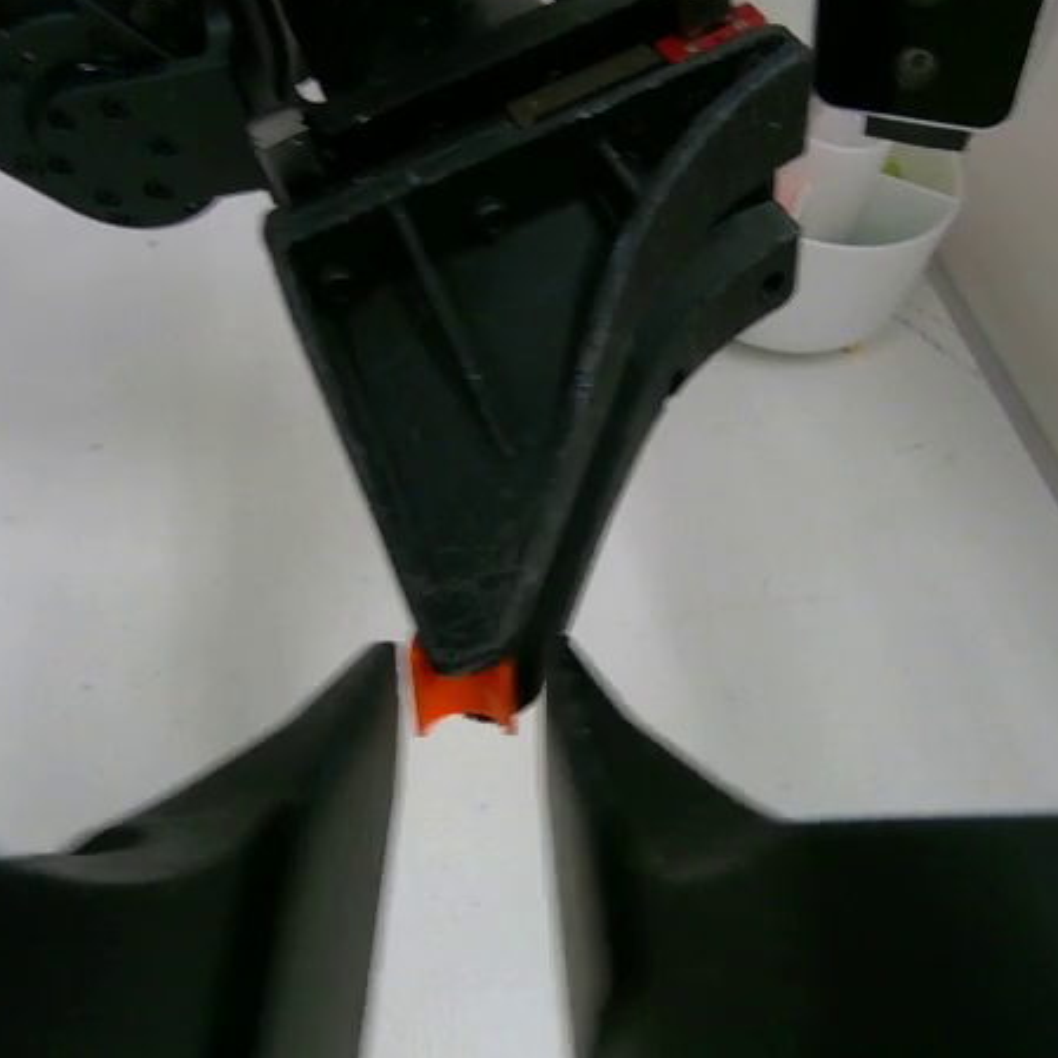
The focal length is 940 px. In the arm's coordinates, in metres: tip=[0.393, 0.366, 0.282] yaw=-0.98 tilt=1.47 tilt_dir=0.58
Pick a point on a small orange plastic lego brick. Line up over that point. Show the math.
Small orange plastic lego brick: pixel (481, 693)
Spot straight below the gripper: (471, 661)
Gap right in the image ~ 0.002 m
Gap up in the image ~ -0.005 m
Image right, in the arm's axes = (cos(yaw), sin(yaw)) = (cos(-0.98), sin(-0.98)) = (0.557, -0.830)
Image up, in the arm's axes = (-sin(yaw), cos(yaw)) = (0.830, 0.557)
Move = gap right * image right + gap up * image up = 0.002 * (0.557, -0.830) + (-0.005) * (0.830, 0.557) = (-0.003, -0.004) m
New position = tip + move = (0.393, 0.366) + (-0.003, -0.004) = (0.390, 0.362) m
Distance to move = sqrt((-0.003)**2 + (-0.004)**2) = 0.005 m
Lined up before the move (within 0.02 m)? 0.005 < 0.02, so yes
